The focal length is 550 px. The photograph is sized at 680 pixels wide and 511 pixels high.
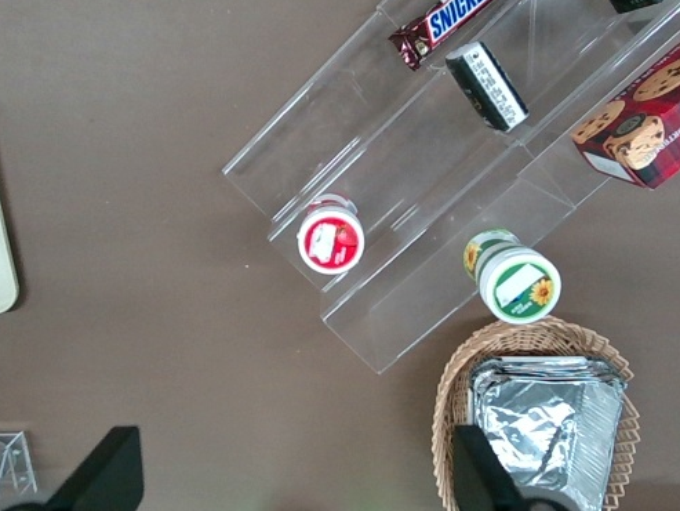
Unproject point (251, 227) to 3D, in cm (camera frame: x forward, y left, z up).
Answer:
(59.3, 9.6, 3.1)

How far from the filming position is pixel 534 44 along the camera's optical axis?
0.539 meters

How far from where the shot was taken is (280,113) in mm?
553

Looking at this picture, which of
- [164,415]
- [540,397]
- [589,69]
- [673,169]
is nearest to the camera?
[673,169]

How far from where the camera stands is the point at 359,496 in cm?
69.7

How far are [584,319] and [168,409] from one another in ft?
1.619

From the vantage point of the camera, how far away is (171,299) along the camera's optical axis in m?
0.616

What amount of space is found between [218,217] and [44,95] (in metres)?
0.209

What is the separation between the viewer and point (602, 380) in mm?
568

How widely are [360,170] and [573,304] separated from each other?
0.283 meters

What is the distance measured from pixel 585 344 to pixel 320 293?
11.44 inches

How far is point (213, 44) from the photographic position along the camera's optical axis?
536 mm

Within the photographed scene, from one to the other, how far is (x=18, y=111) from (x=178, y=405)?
367mm

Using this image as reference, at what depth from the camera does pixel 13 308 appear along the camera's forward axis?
24.40 inches

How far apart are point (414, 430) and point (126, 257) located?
392mm

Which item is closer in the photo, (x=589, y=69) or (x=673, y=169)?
(x=673, y=169)

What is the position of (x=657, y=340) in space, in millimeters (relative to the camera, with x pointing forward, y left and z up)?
(636, -363, -97)

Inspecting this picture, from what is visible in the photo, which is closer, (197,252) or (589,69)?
(589,69)

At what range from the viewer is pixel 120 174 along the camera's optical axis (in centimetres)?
57.5

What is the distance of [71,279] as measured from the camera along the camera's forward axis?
0.610 m

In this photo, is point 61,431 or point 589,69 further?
point 61,431

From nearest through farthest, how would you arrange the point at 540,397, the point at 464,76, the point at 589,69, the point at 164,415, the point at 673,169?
the point at 673,169 → the point at 464,76 → the point at 589,69 → the point at 540,397 → the point at 164,415

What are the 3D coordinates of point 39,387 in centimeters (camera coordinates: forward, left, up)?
(65.3, 35.6, -15.6)
